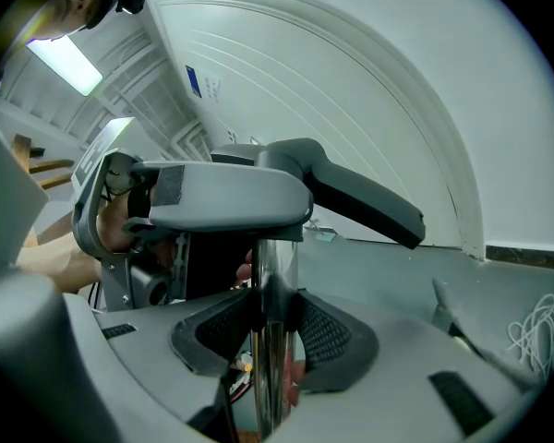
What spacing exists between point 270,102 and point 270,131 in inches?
7.60

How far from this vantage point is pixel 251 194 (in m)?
0.08

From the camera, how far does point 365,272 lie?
0.77 meters

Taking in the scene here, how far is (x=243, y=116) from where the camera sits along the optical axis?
77.8cm

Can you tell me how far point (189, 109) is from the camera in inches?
55.56

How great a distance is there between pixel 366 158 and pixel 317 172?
500 mm

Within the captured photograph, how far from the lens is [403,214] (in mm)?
110

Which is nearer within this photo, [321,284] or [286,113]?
[286,113]

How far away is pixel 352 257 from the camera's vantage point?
970mm

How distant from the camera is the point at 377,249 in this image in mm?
809

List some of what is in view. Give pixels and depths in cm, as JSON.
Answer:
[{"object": "wand", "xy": [273, 294], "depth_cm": 6.9}]

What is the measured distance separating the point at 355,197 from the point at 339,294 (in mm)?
913

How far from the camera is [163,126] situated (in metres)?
1.33

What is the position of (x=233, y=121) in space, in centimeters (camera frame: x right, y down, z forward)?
(-33.7, -77.2, 91.0)

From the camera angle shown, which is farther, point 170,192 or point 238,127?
point 238,127

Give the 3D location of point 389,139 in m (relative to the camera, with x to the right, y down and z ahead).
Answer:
(0.362, -0.262, 0.339)

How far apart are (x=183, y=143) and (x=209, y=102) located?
115.7 centimetres
